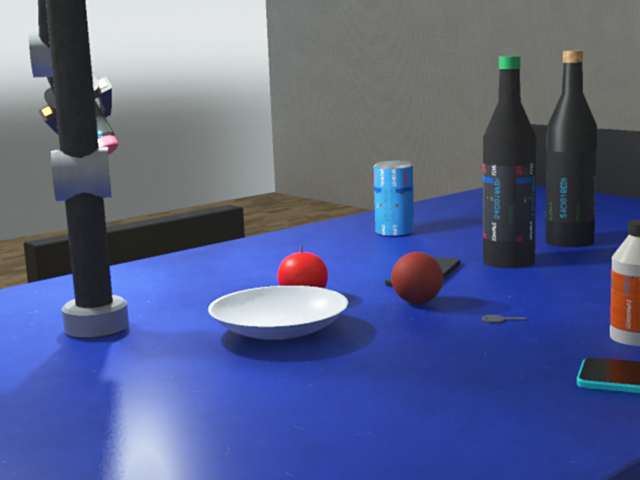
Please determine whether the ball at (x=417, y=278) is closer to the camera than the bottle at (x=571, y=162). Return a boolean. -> true
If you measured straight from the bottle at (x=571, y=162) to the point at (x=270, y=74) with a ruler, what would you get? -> Roughly 5.16 metres in a straight line.
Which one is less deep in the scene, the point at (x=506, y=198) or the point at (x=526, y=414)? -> That would be the point at (x=526, y=414).
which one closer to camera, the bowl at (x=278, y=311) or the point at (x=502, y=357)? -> It looks like the point at (x=502, y=357) is nearer.
